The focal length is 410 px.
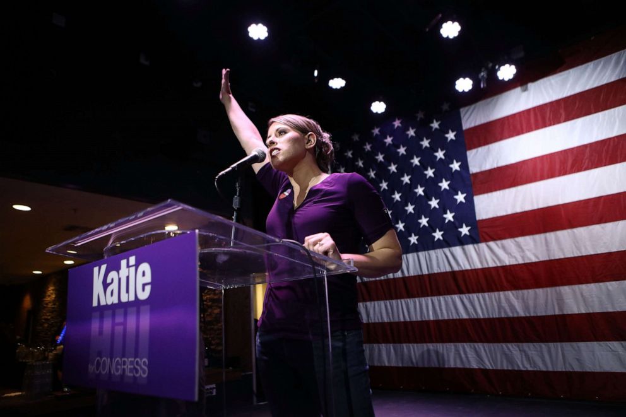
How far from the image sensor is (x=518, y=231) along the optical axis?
14.0 ft

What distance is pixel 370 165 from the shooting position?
5.55m

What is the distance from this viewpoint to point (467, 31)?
14.0 feet

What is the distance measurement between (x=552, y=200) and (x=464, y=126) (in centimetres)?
131

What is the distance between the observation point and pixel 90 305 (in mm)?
906

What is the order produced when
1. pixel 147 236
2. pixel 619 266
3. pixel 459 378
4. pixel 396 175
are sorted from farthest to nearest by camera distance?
pixel 396 175
pixel 459 378
pixel 619 266
pixel 147 236

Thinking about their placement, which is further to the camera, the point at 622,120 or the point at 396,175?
the point at 396,175

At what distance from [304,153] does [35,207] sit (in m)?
5.12

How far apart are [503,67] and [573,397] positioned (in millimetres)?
3372

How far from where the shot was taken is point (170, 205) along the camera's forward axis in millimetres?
711

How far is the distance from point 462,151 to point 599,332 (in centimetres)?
225

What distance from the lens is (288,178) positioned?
4.65 ft

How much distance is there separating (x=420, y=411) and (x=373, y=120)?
3.66m

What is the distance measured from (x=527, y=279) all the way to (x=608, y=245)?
0.76 m

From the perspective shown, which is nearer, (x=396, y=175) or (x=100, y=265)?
(x=100, y=265)

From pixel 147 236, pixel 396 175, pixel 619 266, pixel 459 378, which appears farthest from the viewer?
pixel 396 175

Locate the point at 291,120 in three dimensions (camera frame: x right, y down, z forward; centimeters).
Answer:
(-7, -29, 136)

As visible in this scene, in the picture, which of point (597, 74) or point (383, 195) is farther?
point (383, 195)

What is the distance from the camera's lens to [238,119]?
1.69 m

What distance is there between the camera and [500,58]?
4.48 metres

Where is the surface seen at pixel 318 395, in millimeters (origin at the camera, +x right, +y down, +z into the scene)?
(13, 403, 875)

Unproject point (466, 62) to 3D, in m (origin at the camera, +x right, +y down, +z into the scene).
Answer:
(1.79, -1.70, 4.75)

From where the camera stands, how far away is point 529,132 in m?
4.34
